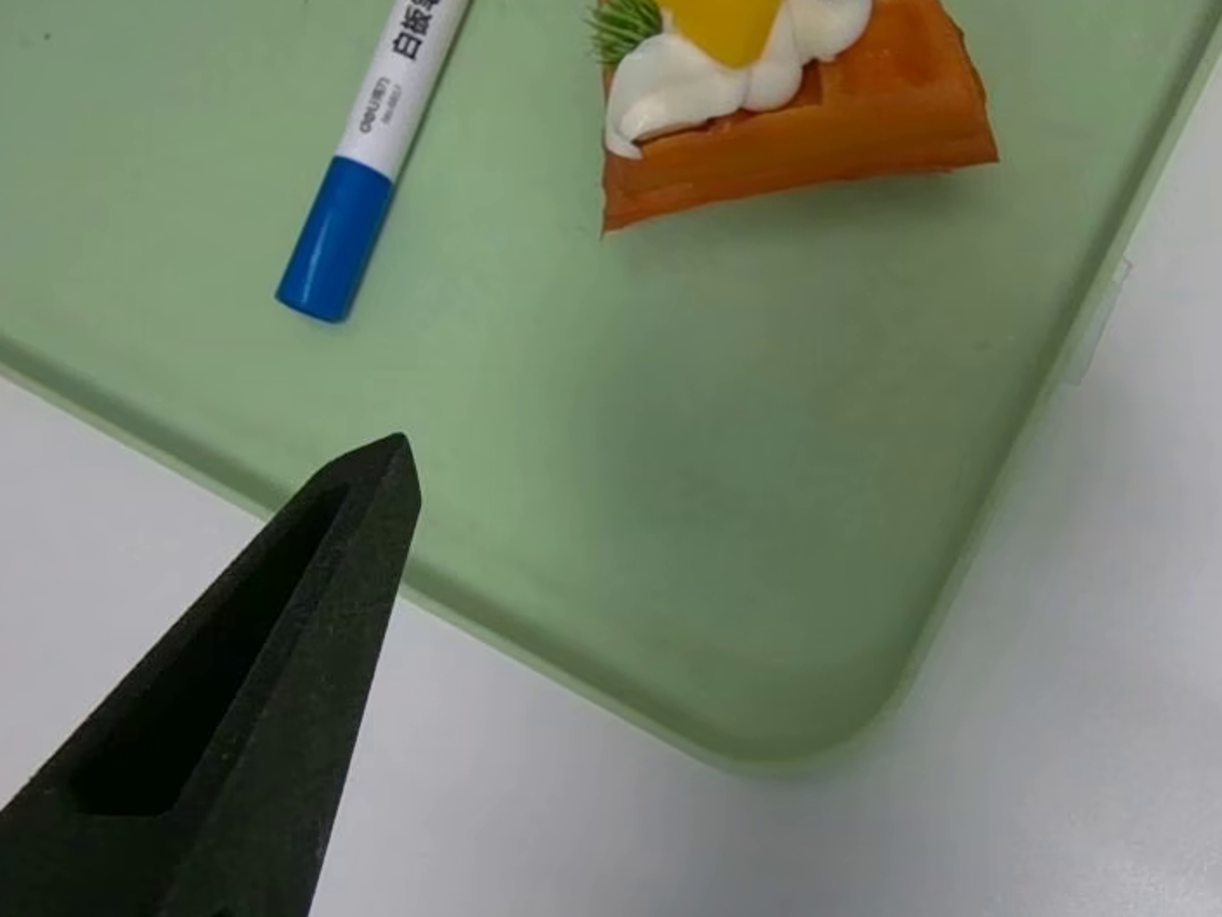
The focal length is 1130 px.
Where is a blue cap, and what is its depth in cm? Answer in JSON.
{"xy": [345, 217], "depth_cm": 27.2}
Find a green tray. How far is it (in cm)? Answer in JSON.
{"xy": [21, 91], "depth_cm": 31.0}
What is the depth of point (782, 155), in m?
0.238
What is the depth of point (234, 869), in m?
0.076
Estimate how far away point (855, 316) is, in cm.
26.0
